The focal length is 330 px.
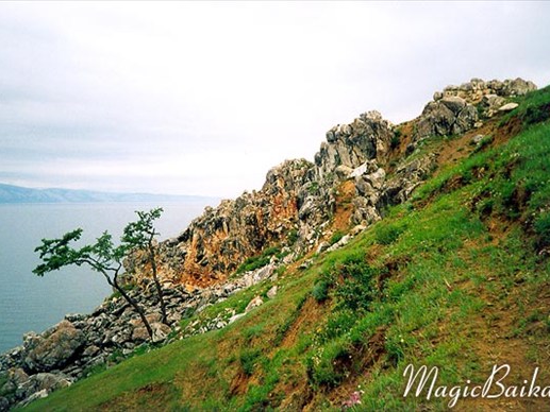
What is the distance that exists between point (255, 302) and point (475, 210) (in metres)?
19.7

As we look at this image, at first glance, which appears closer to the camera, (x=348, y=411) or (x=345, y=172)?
(x=348, y=411)

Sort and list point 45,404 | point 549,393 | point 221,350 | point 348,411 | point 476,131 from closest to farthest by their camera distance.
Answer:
point 549,393
point 348,411
point 221,350
point 45,404
point 476,131

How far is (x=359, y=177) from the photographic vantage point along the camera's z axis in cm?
3892

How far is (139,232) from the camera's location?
40256 mm

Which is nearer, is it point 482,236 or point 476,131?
point 482,236

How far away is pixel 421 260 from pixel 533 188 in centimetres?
408

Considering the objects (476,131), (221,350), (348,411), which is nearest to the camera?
(348,411)

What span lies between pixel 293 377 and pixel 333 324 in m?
2.35

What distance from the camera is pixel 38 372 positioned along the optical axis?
122 ft

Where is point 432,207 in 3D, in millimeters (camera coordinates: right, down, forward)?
(7515, 81, 15639)

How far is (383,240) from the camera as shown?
14642mm

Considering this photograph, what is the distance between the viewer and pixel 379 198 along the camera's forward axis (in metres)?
32.4

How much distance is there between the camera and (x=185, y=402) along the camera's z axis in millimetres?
15636

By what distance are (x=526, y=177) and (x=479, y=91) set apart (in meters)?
36.0

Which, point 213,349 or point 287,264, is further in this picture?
point 287,264

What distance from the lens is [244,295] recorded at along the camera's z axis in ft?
109

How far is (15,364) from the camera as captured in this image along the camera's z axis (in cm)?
4225

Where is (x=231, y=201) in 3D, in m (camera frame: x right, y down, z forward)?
(-8.26, -0.89, 63.41)

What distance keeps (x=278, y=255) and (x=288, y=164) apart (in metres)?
19.7

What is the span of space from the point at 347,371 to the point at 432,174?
78.0 ft

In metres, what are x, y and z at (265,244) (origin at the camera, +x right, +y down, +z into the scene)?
(-1.55, 6.45, 54.99)

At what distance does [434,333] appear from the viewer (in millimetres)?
7821
